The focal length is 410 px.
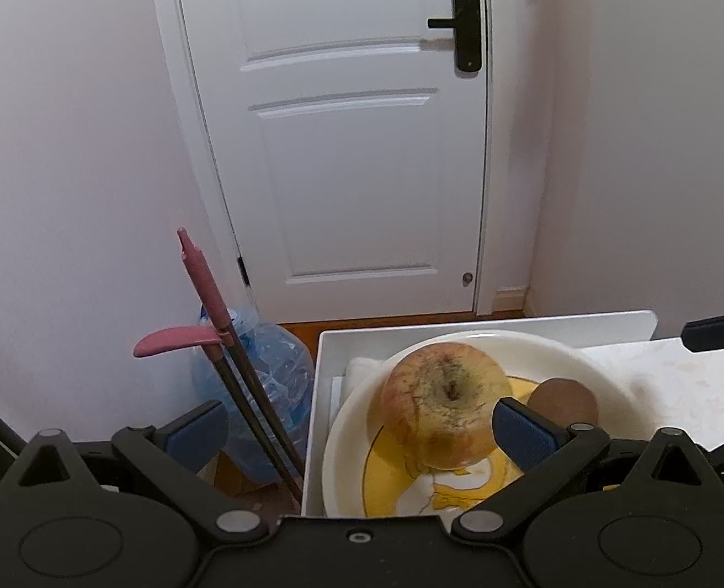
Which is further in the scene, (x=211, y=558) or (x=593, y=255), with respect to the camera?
(x=593, y=255)

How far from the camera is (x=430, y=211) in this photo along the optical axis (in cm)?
118.3

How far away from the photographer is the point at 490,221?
1.201 meters

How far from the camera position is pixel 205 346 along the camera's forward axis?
0.422 meters

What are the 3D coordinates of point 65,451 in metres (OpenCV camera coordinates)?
(-0.069, 0.036, 0.072)

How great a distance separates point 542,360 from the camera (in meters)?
0.263

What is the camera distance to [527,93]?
3.102 feet

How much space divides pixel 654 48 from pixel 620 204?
34.1cm

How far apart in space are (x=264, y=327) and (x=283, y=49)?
68.7 centimetres

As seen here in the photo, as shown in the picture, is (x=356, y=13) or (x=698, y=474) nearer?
(x=698, y=474)

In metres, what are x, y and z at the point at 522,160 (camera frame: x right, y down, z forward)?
(0.456, -0.383, 1.073)

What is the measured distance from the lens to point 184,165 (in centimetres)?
101.5

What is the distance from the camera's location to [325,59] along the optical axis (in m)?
0.909

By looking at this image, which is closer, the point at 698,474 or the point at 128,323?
the point at 698,474

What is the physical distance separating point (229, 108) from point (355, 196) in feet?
1.424

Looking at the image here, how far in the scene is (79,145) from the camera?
579mm

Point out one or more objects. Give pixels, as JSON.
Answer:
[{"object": "water jug", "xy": [285, 372]}]

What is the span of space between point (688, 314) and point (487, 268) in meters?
0.808
